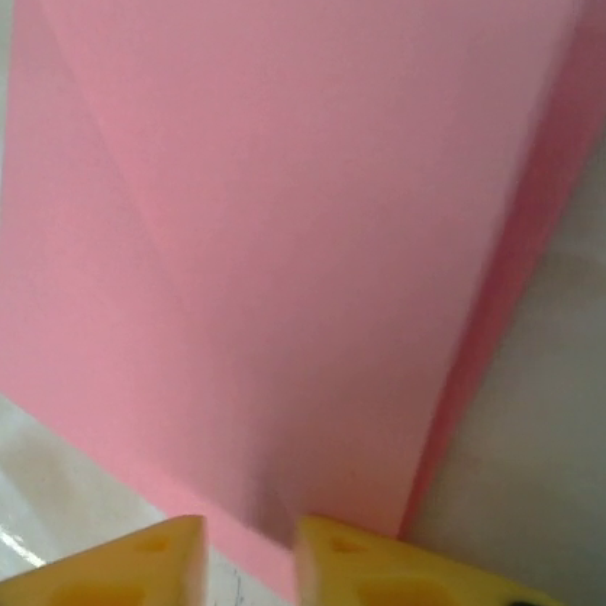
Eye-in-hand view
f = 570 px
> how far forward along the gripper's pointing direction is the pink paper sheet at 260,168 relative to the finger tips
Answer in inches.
0.6
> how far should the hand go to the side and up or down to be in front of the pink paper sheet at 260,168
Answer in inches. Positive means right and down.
0.0, -2.2
